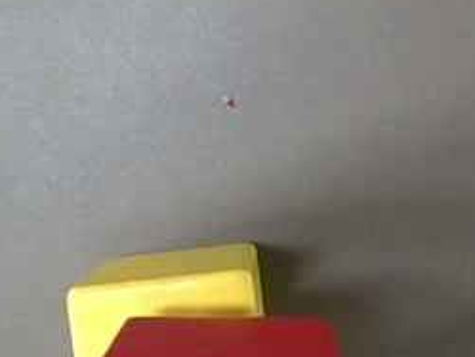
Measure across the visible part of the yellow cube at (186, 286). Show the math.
Physical size ≈ 5.5 cm
Opposite edges: (71, 334), (258, 257)
Size in pixels = √((258 − 71)² + (334 − 257)²) = 202 px
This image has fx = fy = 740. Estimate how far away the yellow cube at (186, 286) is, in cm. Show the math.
Distance from the camera = focal length × physical size / size in pixels = 740 × 5.5 / 202 = 20.1 cm
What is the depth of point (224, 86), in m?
0.229
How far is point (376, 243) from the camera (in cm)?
23.5
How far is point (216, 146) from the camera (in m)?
0.232
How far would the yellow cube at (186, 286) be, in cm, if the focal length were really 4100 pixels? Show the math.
Distance from the camera = focal length × physical size / size in pixels = 4100 × 5.5 / 202 = 111.6 cm
